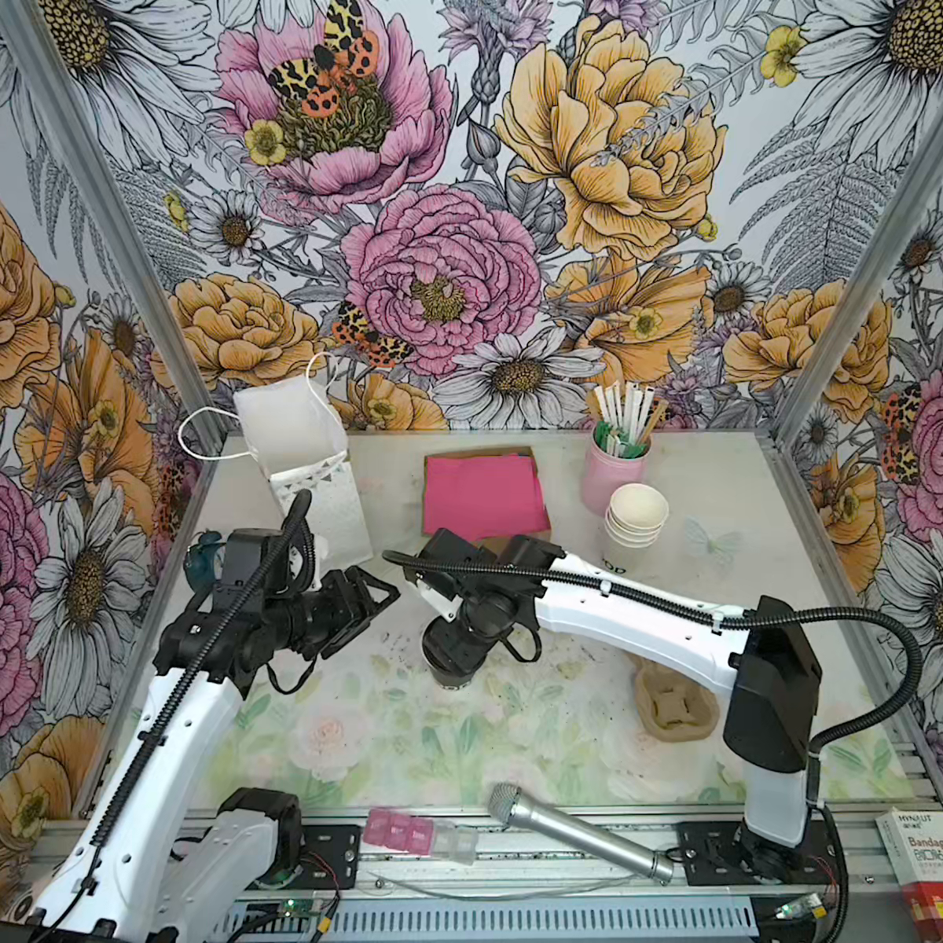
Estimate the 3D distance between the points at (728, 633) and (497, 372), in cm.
77.5
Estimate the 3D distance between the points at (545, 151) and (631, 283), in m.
0.264
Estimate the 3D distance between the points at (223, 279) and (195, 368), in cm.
20.8
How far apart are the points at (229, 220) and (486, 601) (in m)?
0.749
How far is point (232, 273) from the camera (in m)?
0.991
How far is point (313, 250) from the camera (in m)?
0.967
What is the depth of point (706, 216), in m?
0.933
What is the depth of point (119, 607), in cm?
94.5
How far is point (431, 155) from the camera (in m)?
0.865
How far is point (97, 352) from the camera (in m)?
0.890
